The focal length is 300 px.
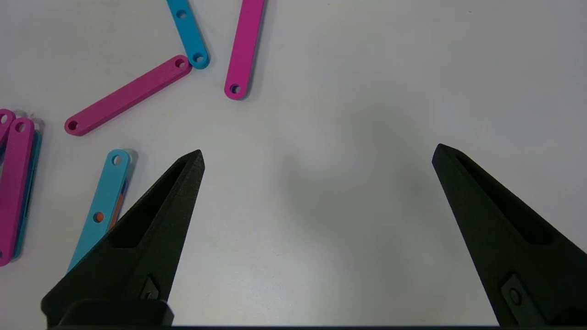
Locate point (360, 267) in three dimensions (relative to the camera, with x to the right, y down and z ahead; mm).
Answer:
(52, 80, 242)

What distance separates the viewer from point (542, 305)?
0.068m

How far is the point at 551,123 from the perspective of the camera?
0.848 feet

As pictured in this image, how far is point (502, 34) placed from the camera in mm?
276

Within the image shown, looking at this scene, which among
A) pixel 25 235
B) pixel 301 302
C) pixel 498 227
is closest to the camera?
pixel 498 227

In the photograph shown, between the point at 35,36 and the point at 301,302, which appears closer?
the point at 301,302

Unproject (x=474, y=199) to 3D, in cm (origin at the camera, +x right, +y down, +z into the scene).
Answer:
(5.6, 1.0, 9.3)

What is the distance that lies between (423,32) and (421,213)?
0.169 m

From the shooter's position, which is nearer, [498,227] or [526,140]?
[498,227]

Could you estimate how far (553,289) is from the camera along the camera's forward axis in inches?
2.55

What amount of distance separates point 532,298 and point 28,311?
34.3 centimetres

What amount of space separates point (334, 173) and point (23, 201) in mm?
274

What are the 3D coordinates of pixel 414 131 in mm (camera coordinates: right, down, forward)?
(104, -33, 262)

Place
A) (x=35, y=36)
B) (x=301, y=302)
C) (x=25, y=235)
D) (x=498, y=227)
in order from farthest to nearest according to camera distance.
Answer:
(x=35, y=36), (x=25, y=235), (x=301, y=302), (x=498, y=227)

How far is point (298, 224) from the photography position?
25.1 centimetres

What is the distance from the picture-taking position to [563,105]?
261 mm

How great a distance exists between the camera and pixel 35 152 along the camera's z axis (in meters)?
0.273

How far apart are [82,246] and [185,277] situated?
89 millimetres

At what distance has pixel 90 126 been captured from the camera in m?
0.268

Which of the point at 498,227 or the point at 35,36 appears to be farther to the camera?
the point at 35,36

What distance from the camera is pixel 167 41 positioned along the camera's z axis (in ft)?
0.951

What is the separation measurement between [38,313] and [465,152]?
385 mm

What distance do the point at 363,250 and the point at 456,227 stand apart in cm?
7.8
